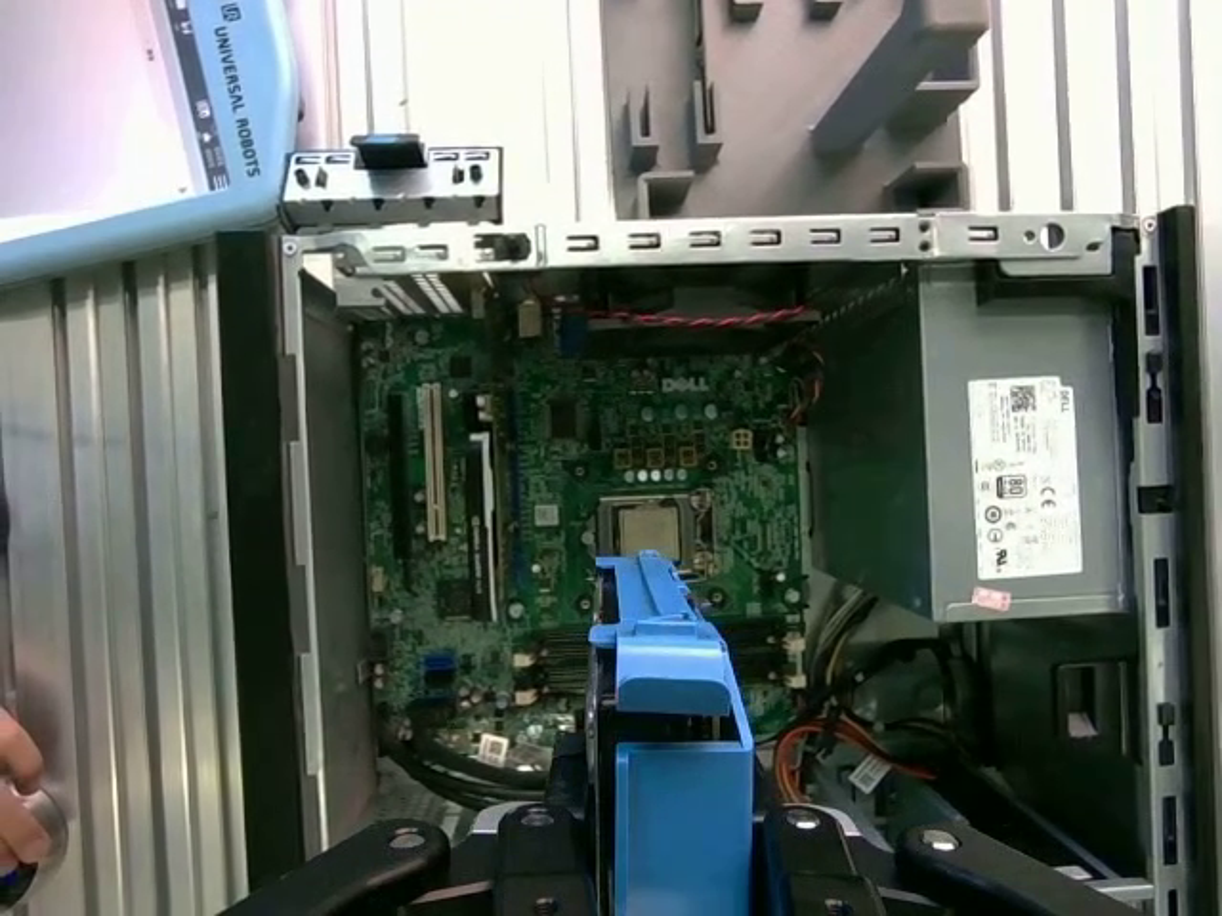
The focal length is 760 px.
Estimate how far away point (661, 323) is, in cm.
28.2
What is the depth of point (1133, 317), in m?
0.28
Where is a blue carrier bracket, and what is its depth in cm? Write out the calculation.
Location: (680, 791)
Edges: (617, 740), (748, 728)
Apparent span = √((748 − 617)² + (740 − 728)²) = 132 px
Physical span ≈ 2.0 cm
Distance from the camera = focal length × physical span / apparent span = 760 × 2.0 / 132 = 11.5 cm
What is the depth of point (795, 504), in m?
0.43
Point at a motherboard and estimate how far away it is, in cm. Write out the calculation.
Location: (524, 458)
Edges: (366, 545), (803, 524)
Apparent span = √((803 − 366)² + (545 − 524)²) = 438 px
Physical span ≈ 24.4 cm
Distance from the camera = focal length × physical span / apparent span = 760 × 24.4 / 438 = 42.3 cm
